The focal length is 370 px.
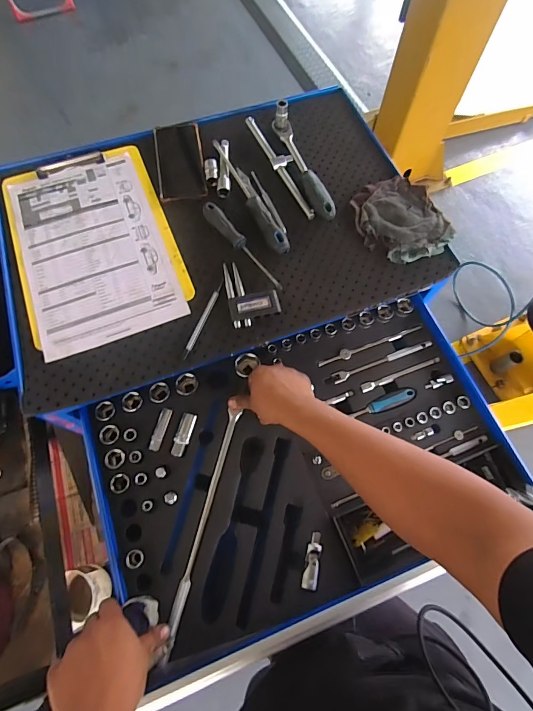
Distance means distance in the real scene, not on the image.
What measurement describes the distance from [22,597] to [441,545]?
0.582m

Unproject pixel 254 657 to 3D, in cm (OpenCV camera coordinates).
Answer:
(-1.5, 37.7, 45.2)

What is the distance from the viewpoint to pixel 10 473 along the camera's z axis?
60.5 cm

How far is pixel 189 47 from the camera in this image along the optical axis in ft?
7.443

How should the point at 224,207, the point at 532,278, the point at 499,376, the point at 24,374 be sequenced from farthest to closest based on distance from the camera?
the point at 532,278
the point at 499,376
the point at 224,207
the point at 24,374

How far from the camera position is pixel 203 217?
60.8cm

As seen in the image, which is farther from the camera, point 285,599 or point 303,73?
point 303,73

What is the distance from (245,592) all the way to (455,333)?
1448mm

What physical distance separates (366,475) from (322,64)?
2567 millimetres

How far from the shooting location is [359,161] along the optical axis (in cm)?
67.0

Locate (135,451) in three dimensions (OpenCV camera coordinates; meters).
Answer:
(-0.193, 0.142, 0.544)

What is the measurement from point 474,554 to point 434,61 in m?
1.866

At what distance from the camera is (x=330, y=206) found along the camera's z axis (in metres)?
0.594

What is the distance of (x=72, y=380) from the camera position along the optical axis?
513 millimetres

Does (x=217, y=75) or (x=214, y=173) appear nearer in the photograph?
(x=214, y=173)

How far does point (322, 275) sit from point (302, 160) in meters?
0.229

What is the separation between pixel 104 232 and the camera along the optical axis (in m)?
0.597

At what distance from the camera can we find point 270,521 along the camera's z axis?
522 millimetres

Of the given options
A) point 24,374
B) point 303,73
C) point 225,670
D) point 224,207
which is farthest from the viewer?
point 303,73

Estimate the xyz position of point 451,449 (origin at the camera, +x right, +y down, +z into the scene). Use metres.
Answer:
(0.284, 0.144, 0.555)

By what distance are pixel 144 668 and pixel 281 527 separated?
218mm

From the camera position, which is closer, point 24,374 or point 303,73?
point 24,374

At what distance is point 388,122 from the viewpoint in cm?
154.3
